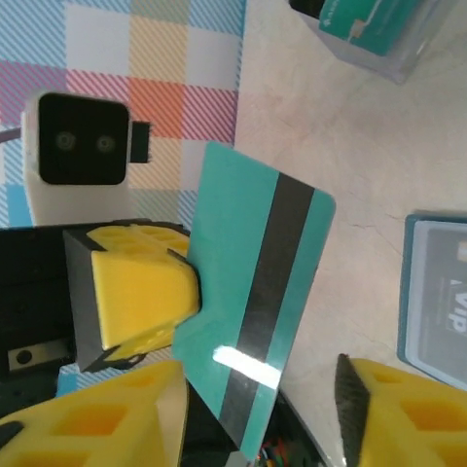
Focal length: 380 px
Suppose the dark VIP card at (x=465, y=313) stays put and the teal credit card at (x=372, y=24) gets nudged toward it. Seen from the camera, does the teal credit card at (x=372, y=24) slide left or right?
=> right
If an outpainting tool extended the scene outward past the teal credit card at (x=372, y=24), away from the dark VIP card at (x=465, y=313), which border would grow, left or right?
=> left
